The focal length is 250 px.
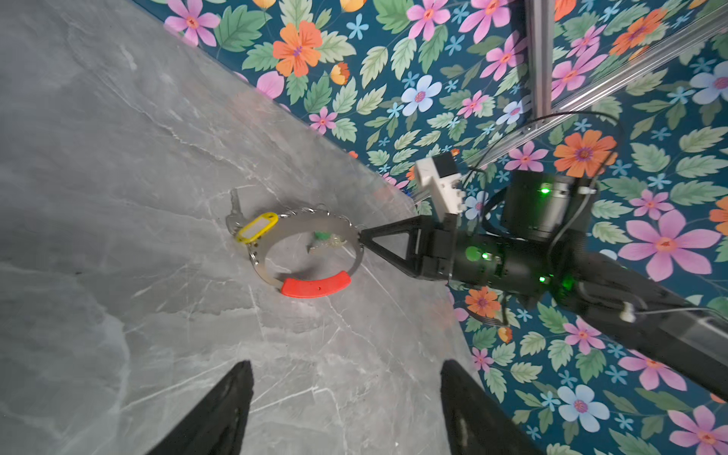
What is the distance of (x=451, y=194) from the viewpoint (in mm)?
296

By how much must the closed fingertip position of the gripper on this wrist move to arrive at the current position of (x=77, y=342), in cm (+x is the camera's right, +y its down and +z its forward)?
(-15.4, 0.9, 5.0)

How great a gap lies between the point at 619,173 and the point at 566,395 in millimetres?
508

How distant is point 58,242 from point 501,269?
35.6 centimetres

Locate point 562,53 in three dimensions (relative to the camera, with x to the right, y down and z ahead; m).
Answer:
(0.449, -0.347, 0.534)

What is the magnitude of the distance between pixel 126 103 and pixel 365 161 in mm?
505

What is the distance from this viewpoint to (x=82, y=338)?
0.146 meters

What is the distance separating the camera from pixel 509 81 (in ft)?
1.857

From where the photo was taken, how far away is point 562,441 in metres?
0.590

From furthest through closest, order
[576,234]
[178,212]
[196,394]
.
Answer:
[576,234] → [178,212] → [196,394]

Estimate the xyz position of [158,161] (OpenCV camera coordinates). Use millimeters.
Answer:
(-167, -56, 223)

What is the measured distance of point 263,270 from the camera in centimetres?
26.2

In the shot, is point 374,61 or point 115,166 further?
point 374,61

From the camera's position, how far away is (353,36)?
39.9 centimetres

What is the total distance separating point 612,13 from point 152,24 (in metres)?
0.762

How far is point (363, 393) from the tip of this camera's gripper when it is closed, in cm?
24.8

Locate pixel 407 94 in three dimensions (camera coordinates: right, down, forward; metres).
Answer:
(0.120, -0.261, 0.523)

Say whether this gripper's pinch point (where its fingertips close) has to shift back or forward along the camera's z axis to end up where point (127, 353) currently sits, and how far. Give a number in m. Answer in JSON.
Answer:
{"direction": "forward", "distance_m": 0.064}

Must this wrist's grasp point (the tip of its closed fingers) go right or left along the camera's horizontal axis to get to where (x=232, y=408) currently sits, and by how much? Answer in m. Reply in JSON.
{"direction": "left", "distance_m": 0.034}

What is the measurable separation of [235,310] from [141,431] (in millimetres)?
89

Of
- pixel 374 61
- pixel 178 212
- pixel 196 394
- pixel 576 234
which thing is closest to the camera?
pixel 196 394

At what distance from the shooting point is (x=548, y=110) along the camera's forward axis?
631 millimetres

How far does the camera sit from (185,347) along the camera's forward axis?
0.603 feet

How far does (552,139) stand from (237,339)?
0.872 metres

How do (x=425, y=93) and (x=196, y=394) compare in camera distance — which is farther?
(x=425, y=93)

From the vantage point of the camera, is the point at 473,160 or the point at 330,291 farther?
the point at 473,160

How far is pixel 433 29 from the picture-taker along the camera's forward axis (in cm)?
42.5
